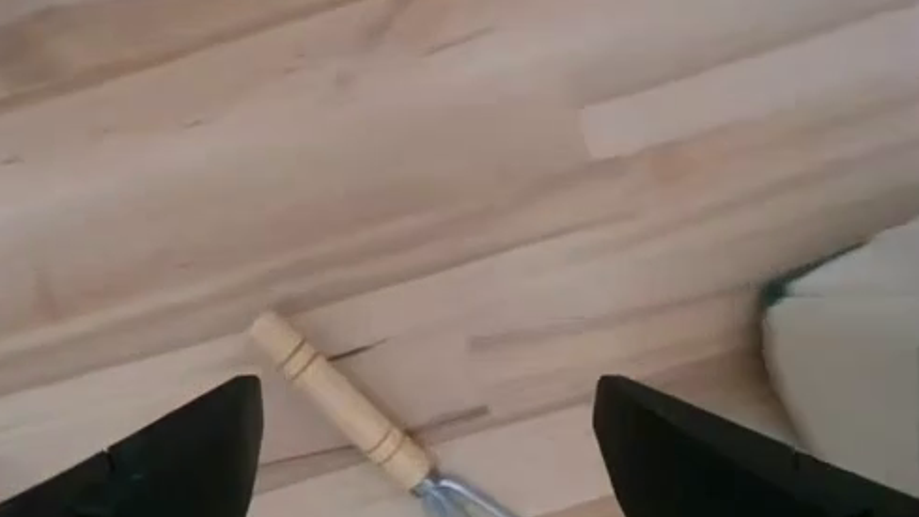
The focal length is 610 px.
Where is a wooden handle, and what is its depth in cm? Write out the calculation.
Pixel: (380, 438)
Opposite edges: (255, 321), (422, 479)
Size in the image = √((422 - 255)² + (479 - 321)²) = 230 px
Actual size ≈ 9.1 cm
Depth = focal length × actual size / size in the image = 610 × 9.1 / 230 = 24.1 cm
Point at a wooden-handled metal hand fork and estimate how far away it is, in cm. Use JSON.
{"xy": [451, 497], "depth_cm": 25.6}
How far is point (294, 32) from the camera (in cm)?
23.9
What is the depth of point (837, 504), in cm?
6.1
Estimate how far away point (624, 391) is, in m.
0.096
